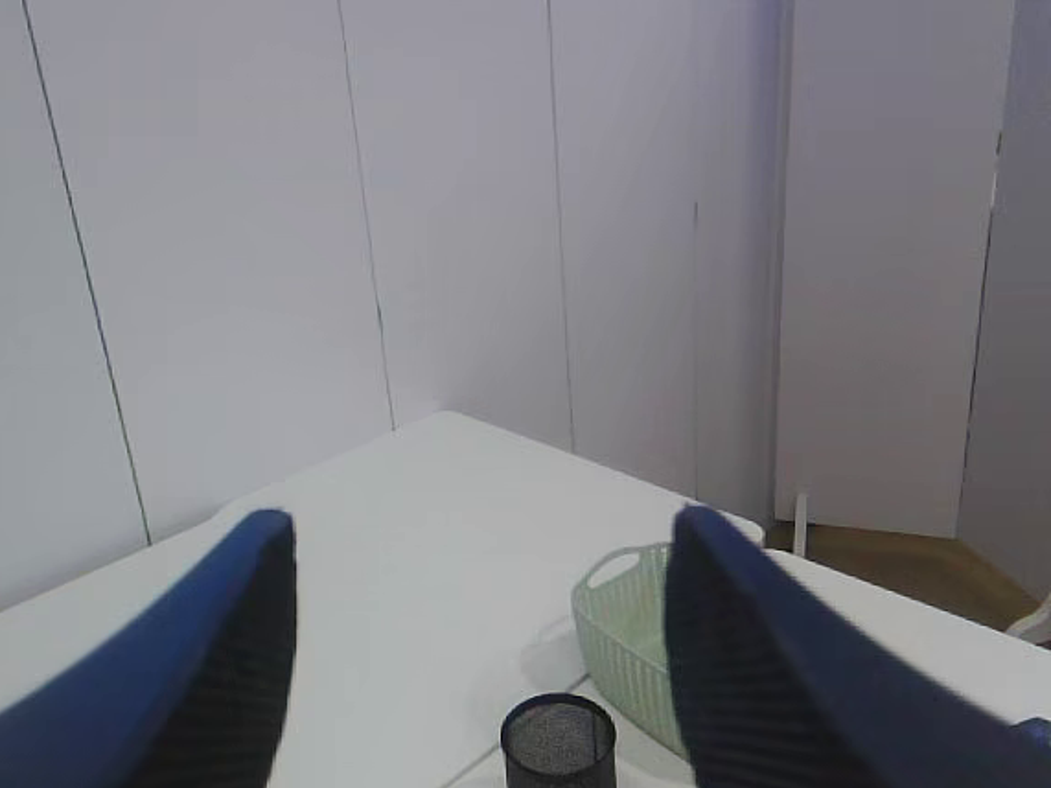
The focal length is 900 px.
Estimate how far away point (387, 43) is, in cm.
126.7
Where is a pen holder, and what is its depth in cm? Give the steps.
Position in the image: (558, 753)
Opposite edges: (501, 749), (613, 749)
Apparent size = 613 - 501 = 112 px
True size ≈ 8.2 cm
Distance = focal length * true size / apparent size = 900 * 8.2 / 112 = 65.9 cm
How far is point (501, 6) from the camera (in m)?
1.38
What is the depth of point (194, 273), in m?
1.16
